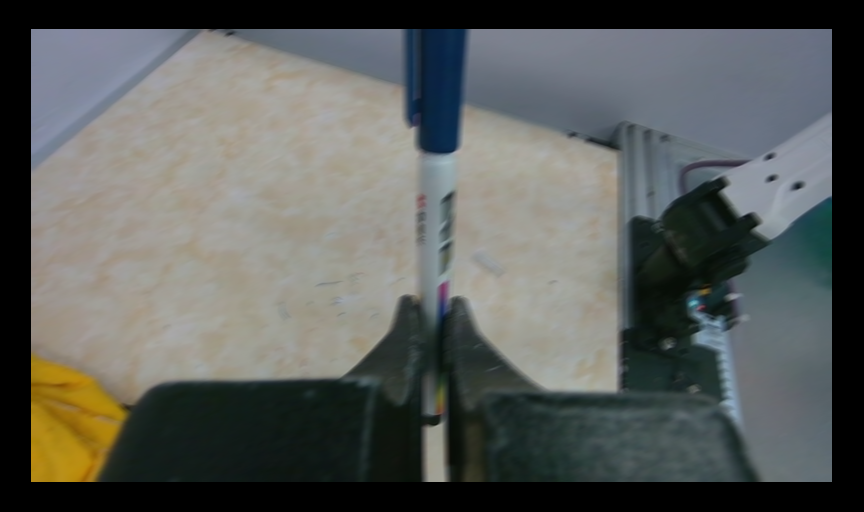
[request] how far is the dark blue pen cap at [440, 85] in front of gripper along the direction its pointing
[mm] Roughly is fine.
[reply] ~6mm
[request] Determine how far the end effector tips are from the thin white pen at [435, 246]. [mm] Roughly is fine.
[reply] ~43mm
